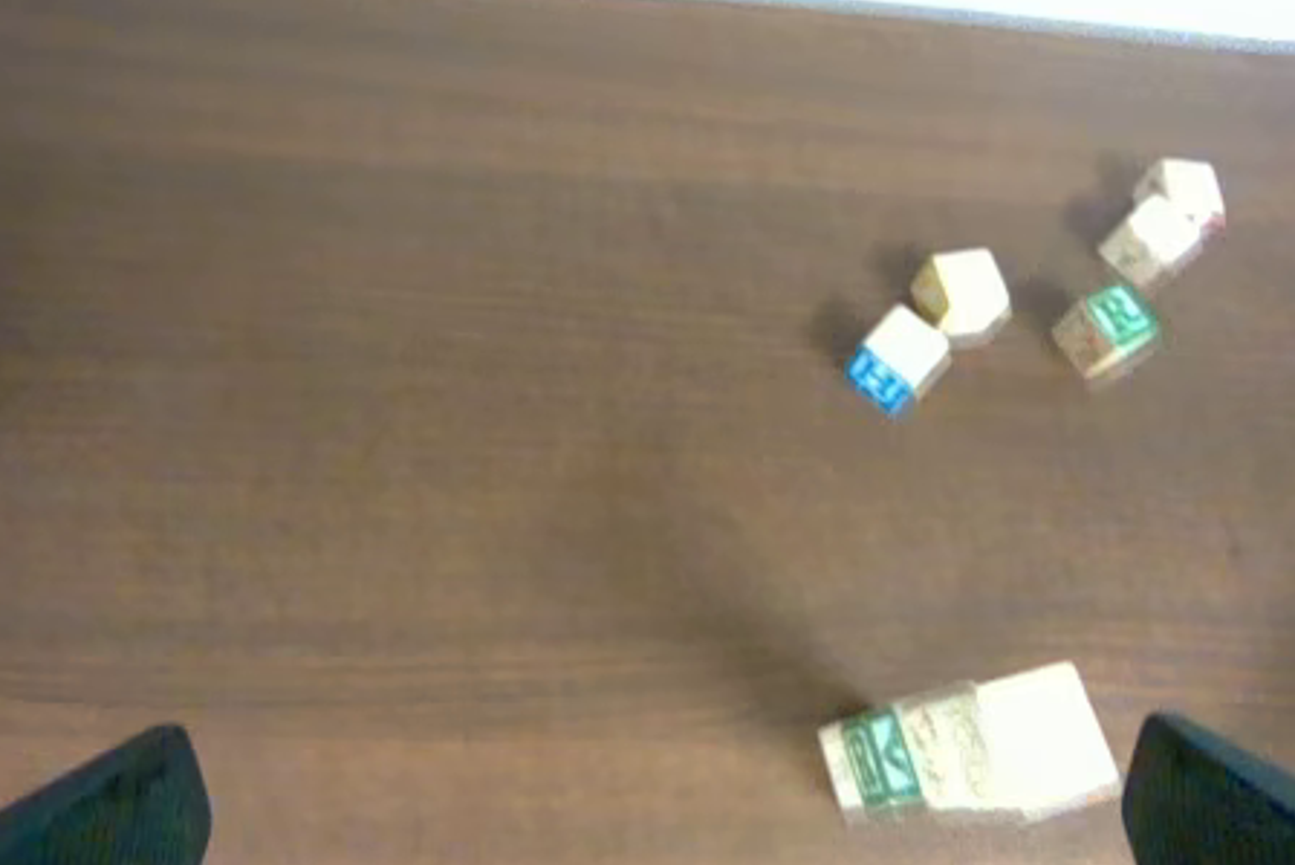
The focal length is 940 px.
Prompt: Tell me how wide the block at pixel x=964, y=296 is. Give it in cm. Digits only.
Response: 4.1

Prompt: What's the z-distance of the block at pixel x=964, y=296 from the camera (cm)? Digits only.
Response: 45.0

